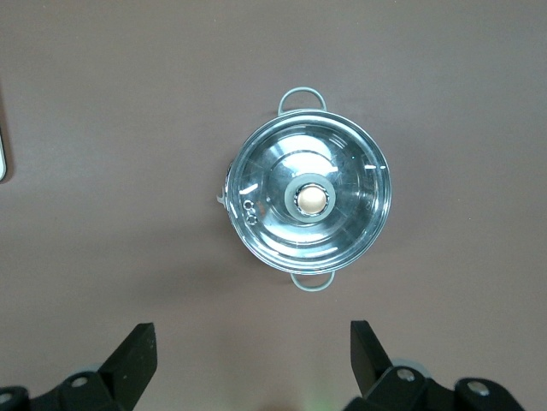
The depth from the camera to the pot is 43 cm.
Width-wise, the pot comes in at 24 cm.
